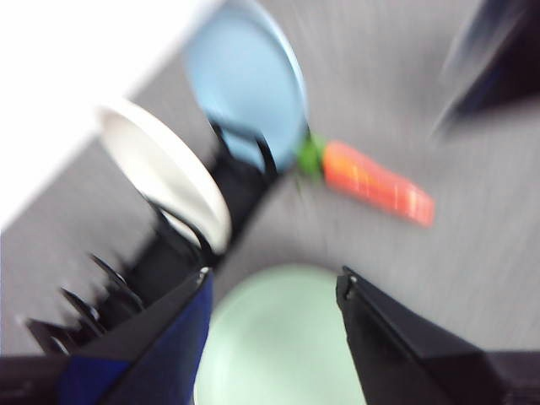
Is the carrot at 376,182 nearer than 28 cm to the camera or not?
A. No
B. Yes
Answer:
A
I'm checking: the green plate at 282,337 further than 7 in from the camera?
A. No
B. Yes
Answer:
B
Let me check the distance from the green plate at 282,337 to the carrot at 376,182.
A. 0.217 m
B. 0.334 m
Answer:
A
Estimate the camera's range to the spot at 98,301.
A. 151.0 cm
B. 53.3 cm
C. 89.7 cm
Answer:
B
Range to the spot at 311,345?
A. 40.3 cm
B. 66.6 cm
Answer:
A
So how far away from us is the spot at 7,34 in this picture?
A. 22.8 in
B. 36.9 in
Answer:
A
